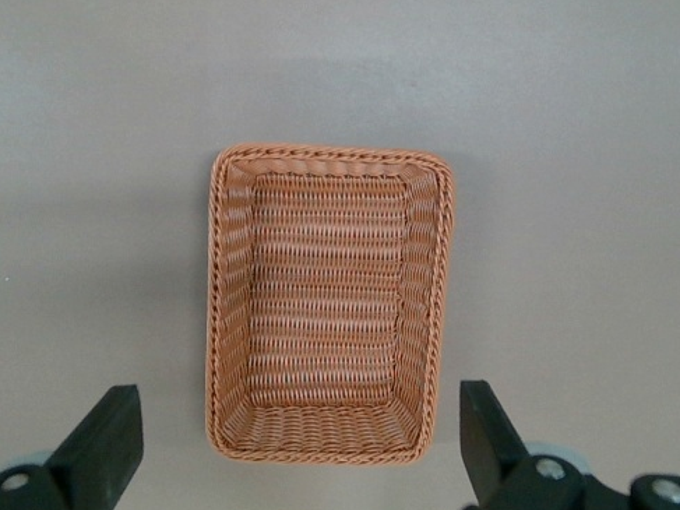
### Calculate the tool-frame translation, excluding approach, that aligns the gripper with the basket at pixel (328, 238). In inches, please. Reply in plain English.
To line the gripper up with the basket at pixel (328, 238) in its own frame, it should move 0.2 inches right and 1.5 inches down.

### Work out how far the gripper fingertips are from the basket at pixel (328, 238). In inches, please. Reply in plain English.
From the fingertips, the distance to the basket comes to 17.3 inches.

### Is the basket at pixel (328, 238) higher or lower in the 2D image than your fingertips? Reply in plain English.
The basket at pixel (328, 238) is higher in the 2D image.

